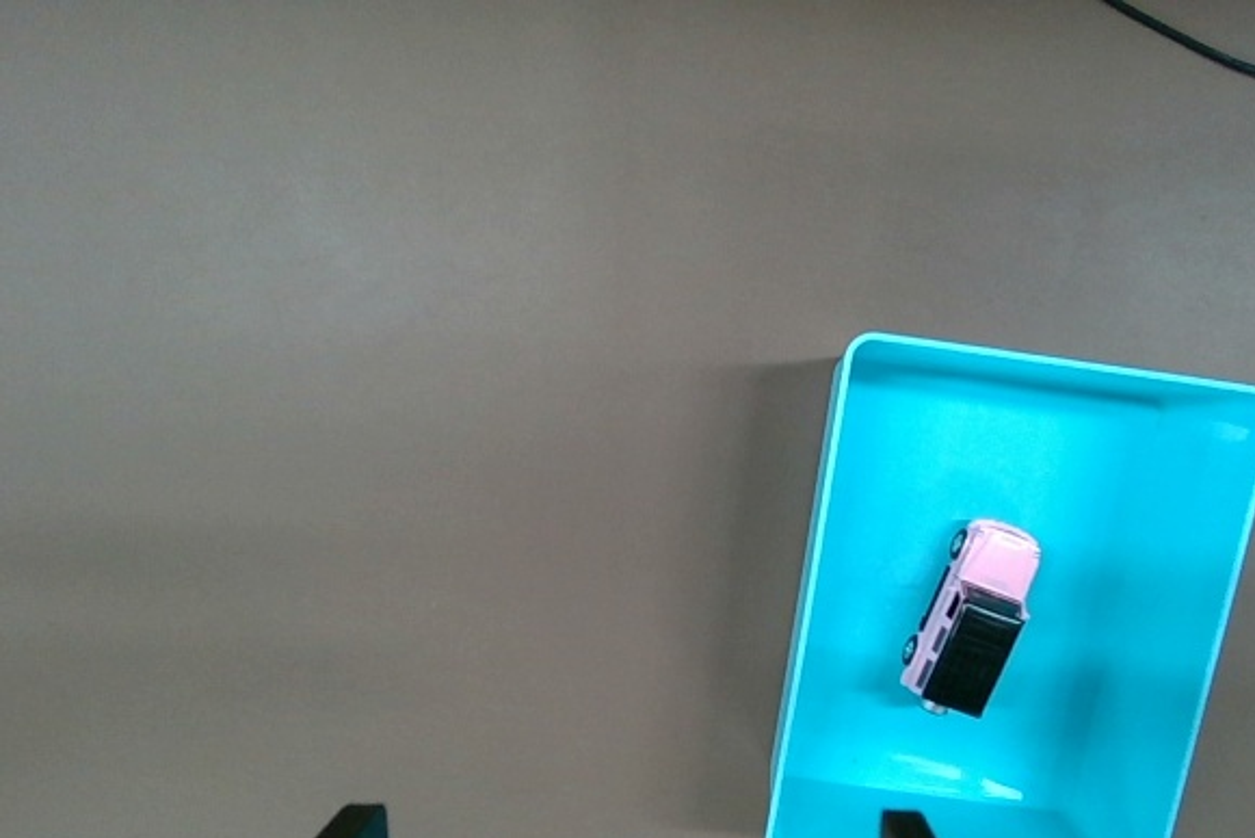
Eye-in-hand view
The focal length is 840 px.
**Is the pixel column number of the turquoise bin at (1128, 466) higher than that of the image's centre column?**
yes

**With x growing to the right, is centre_x minus the pink jeep toy at (968, 629)'s x greater than zero?**
no

**Does dragging the turquoise bin at (1128, 466) leftward take it away from the middle of the image?**
no

